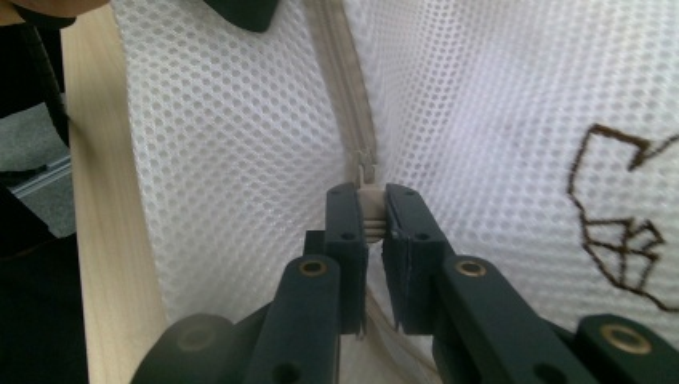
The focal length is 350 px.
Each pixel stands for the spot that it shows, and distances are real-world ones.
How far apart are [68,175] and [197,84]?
137.4 cm

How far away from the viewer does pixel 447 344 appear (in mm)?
67

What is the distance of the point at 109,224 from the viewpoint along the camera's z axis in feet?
0.71

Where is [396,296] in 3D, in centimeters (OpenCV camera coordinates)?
(1.3, 2.5, 8.1)

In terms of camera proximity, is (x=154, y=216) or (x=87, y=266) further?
(x=87, y=266)

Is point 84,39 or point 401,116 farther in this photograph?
point 84,39

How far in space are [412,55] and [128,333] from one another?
193 millimetres

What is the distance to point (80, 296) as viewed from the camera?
0.27m

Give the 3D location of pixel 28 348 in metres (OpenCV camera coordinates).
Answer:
(-0.221, 0.112, 0.247)

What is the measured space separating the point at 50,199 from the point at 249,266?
4.456 feet

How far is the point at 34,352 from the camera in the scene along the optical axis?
0.24 m

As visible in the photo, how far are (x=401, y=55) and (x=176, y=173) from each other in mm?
104

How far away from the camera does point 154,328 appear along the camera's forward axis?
17.4 centimetres

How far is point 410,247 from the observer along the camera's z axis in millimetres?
74

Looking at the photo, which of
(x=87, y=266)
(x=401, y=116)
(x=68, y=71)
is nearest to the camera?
(x=401, y=116)

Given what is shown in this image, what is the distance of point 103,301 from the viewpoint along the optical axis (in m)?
0.19

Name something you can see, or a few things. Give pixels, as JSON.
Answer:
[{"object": "brown outline emblem", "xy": [622, 212]}]

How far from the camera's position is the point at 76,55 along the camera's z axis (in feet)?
1.09
